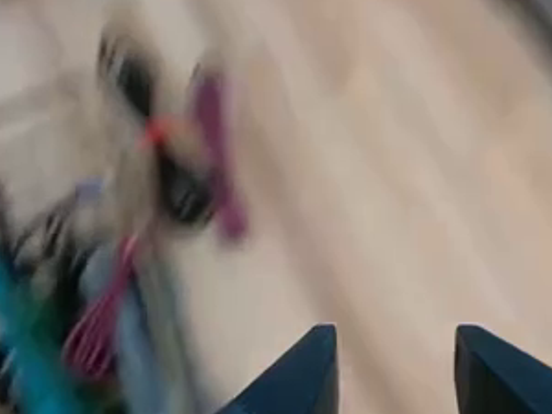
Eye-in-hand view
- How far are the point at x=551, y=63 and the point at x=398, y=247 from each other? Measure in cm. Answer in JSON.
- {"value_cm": 20.4}
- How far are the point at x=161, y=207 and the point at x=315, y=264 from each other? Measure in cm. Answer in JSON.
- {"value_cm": 14.9}
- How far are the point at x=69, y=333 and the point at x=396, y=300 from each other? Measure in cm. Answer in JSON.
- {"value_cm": 25.7}
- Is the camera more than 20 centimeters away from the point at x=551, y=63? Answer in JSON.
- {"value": true}
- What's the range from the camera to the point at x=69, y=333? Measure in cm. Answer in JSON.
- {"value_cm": 48.2}
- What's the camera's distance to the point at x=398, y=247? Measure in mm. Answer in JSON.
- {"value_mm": 482}
